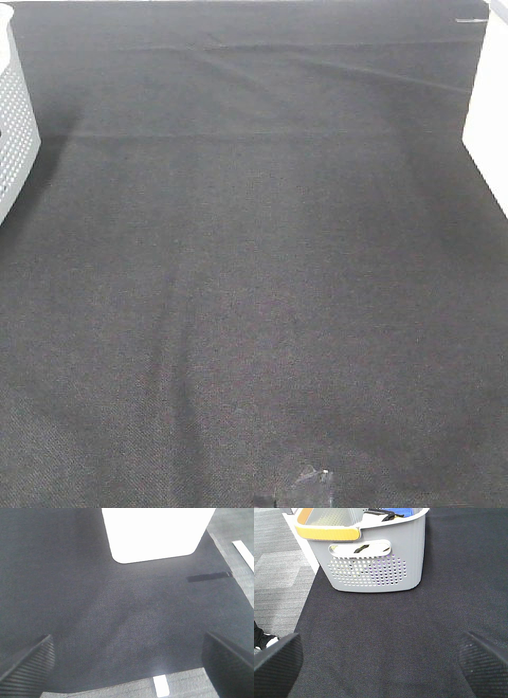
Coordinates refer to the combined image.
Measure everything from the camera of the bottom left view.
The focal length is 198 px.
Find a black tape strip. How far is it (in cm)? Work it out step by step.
Position in the image: (209, 576)
Endpoints: (187, 579), (232, 573)
Size in the image = √((232 - 187)² + (579 - 573)²) = 45 px
Real size ≈ 10.8 cm
Distance from the camera = focal length · real size / size in the image = 198 · 10.8 / 45 = 47.5 cm
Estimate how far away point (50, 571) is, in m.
0.482
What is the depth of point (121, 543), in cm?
42.4
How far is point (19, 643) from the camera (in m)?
0.389
